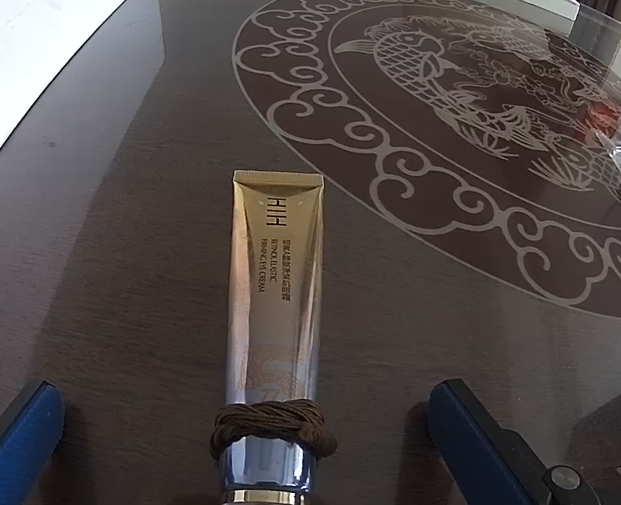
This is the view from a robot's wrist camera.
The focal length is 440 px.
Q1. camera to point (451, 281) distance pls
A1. About 14.6 cm.

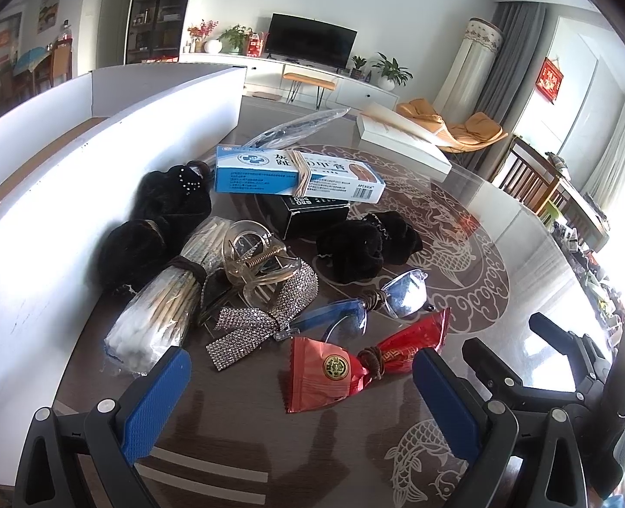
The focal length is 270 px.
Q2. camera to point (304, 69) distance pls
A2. About 234.2 cm.

